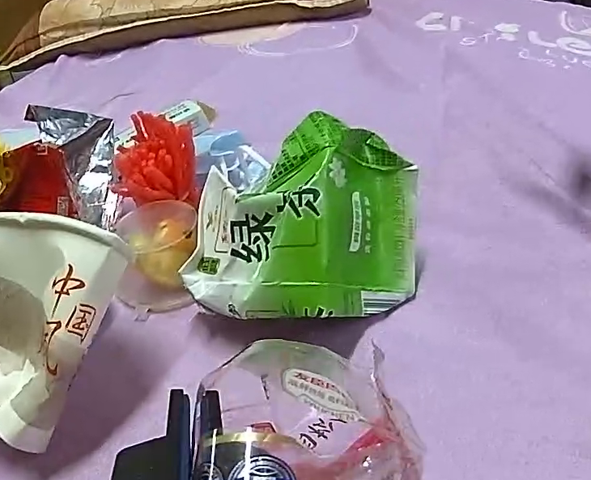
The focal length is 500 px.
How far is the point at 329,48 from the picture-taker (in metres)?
0.529

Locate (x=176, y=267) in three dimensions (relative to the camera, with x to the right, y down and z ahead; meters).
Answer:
(-0.055, 0.013, 0.226)

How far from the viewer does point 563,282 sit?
0.210 meters

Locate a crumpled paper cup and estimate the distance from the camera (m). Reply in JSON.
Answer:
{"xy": [31, 320], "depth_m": 0.160}

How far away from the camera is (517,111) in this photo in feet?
1.158

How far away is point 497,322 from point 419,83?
273mm

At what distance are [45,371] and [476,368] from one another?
15.9 centimetres

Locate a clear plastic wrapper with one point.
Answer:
(322, 434)

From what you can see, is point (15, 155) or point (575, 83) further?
point (575, 83)

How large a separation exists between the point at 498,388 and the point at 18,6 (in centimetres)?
258.2

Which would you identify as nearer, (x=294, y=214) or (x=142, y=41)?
(x=294, y=214)

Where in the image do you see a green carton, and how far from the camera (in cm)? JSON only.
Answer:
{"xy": [314, 231], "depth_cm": 18.3}

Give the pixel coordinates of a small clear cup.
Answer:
(164, 244)

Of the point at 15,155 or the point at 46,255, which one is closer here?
the point at 46,255

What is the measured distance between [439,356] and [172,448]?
0.125 m

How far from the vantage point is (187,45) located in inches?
24.59

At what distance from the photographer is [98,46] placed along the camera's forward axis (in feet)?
2.261

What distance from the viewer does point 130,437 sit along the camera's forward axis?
6.66 inches

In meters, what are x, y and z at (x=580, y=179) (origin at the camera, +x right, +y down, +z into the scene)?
(0.177, -0.040, 0.271)

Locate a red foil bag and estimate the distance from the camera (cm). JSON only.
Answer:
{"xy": [39, 179], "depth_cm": 24.7}

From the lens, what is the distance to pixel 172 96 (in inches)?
18.05

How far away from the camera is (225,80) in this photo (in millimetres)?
476
